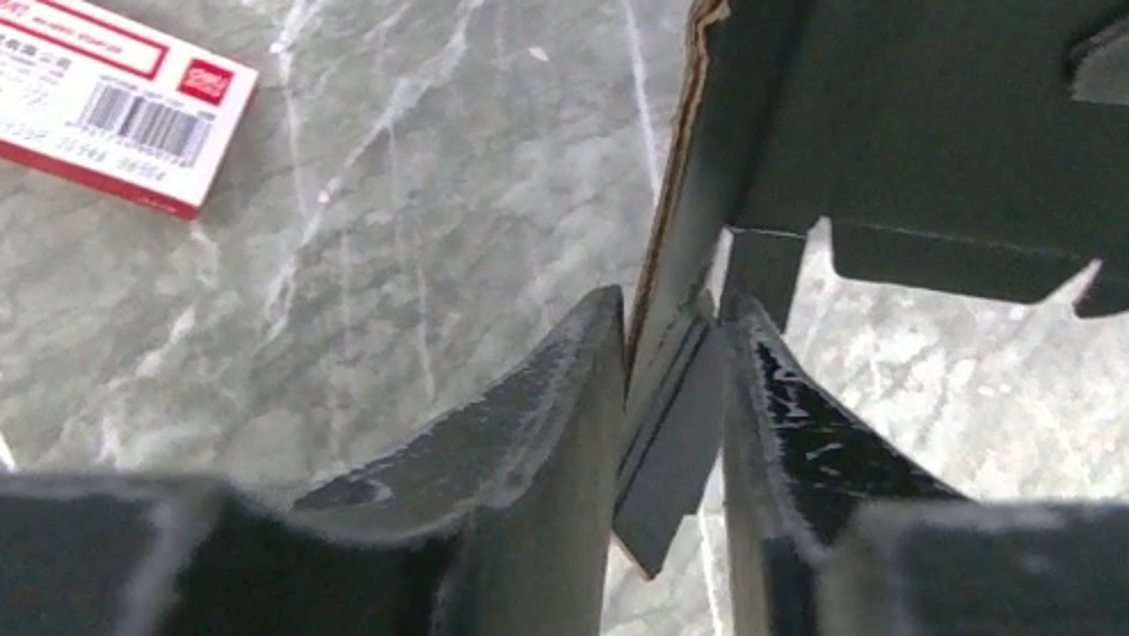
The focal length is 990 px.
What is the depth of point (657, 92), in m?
0.321
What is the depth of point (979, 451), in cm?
34.5
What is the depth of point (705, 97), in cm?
22.7
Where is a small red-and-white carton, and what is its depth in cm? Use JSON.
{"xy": [12, 72], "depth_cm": 21.7}
